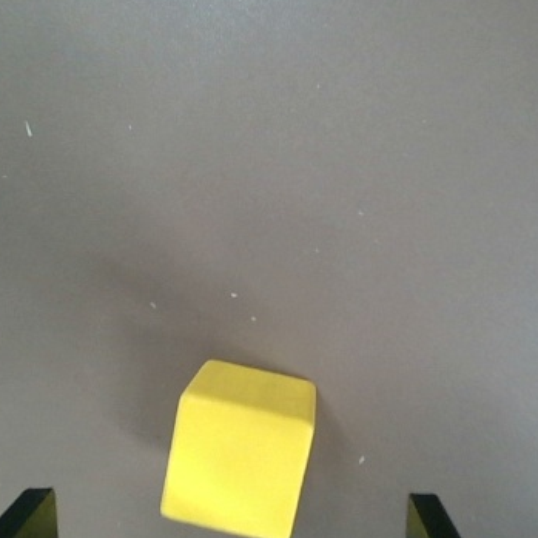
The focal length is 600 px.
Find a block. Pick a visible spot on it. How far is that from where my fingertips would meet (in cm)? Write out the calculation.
Where the fingertips would meet: at (237, 507), depth ~ 16.4 cm
Block: at (239, 450), depth ~ 20.6 cm
Ahead = object depth - fingertip depth = 20.6 - 16.4 = 4.2 cm
Right of the fingertips ~ -0.2 cm
Down from the fingertips ~ -0.5 cm
Straight-line distance = sqrt(ahead**2 + right**2 + down**2) = sqrt(4.2**2 + (-0.2)**2 + (-0.5)**2) = 4.2 cm
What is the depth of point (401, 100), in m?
0.233
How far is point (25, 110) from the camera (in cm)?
24.4
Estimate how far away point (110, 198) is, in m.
0.247
